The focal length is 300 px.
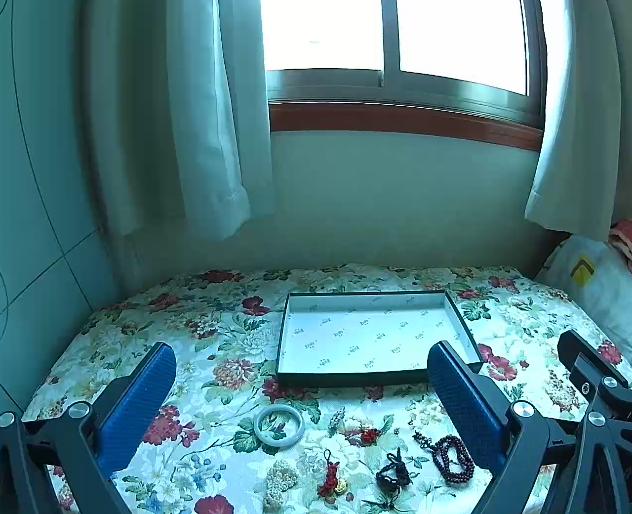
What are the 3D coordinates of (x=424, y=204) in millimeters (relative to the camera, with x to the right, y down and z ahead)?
(296, -142, 786)

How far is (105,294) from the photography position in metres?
0.732

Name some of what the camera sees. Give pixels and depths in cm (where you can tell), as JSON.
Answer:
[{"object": "dark red bead bracelet", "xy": [453, 455]}, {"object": "pale jade bangle", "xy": [279, 426]}, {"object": "empty shallow tray", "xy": [460, 324], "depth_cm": 50.9}, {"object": "red knot charm", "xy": [330, 478], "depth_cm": 29.8}]

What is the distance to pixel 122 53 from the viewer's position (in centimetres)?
46.3

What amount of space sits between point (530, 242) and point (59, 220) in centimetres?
136.7

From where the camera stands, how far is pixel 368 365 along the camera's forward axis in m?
0.471

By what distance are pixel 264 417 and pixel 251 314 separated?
0.250m

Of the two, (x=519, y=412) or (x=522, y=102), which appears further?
(x=522, y=102)

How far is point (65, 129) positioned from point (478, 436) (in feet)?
2.864

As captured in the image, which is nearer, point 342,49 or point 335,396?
point 335,396

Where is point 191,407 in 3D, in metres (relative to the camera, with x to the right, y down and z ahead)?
(-0.183, 0.226, 0.387)

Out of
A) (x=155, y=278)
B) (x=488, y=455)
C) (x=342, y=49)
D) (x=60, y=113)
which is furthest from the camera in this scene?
(x=155, y=278)

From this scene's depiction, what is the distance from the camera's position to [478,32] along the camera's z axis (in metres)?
0.656

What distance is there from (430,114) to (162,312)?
796 mm

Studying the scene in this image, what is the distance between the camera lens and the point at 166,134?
2.018ft

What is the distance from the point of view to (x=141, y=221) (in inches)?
26.43

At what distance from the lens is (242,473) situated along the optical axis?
30.1cm

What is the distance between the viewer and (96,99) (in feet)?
1.598
